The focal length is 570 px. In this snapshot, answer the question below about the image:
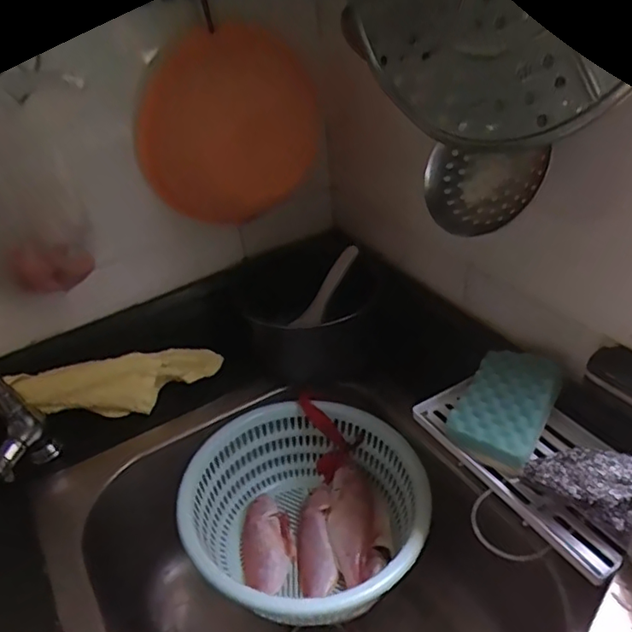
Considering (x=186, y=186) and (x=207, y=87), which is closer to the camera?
(x=207, y=87)

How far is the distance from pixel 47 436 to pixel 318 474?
0.317m

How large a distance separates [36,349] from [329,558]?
399 mm

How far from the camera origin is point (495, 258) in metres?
0.575

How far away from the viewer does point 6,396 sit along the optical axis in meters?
0.571

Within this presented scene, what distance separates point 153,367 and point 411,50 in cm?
43.7

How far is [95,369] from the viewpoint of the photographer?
647 millimetres

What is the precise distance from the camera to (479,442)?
47.8 centimetres

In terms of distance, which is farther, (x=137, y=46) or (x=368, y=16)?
(x=137, y=46)

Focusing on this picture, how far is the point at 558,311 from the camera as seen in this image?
1.727 feet

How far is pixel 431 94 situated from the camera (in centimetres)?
43.3

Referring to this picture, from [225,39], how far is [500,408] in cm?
49.1

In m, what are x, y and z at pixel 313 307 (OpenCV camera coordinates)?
(-0.003, -0.010, 0.736)

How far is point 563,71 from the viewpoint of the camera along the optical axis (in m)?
0.344

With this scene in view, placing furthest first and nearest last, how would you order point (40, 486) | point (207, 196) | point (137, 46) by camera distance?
point (207, 196) → point (137, 46) → point (40, 486)

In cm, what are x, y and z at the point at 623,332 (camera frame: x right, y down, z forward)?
(25.1, 1.4, 46.9)

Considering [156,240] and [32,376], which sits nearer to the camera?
[32,376]

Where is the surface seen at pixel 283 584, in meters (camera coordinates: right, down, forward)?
(-0.033, 0.280, 0.597)

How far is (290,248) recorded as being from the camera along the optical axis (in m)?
0.733

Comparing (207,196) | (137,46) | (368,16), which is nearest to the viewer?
(368,16)

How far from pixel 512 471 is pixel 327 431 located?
27.4 centimetres

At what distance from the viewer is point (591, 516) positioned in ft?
1.376

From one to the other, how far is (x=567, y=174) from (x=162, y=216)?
49.7 centimetres
